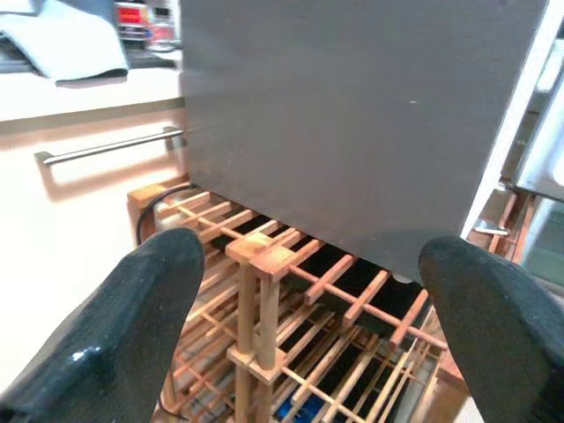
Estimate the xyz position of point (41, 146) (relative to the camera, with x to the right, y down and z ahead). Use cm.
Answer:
(-26.0, -7.0, 38.1)

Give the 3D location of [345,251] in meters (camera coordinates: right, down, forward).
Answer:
(0.078, 0.051, 0.450)

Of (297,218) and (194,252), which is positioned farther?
(297,218)

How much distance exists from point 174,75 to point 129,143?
0.110m

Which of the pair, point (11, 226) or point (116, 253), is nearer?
point (11, 226)

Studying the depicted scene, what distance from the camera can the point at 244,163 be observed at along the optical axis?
1.662 ft

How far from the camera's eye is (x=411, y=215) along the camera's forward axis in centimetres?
36.5

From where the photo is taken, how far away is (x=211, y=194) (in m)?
0.585

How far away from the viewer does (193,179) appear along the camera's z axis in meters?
0.600

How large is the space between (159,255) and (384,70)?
0.313 m

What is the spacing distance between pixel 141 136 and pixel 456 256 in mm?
465

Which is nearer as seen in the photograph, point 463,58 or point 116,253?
point 463,58

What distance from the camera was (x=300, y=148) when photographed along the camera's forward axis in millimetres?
426

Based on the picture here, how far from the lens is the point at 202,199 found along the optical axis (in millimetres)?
571

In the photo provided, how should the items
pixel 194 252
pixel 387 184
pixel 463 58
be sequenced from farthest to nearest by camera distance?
pixel 387 184, pixel 463 58, pixel 194 252

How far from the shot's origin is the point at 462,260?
85 mm

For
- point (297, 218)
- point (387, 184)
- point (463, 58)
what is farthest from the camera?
point (297, 218)

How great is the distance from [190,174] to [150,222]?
111mm

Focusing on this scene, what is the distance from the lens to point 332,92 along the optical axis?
14.60 inches

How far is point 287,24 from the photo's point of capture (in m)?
0.373

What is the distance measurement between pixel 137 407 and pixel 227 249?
1.216ft

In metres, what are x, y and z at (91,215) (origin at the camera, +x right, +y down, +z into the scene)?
(-0.250, 0.005, 0.462)

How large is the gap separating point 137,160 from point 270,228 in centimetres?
20.4
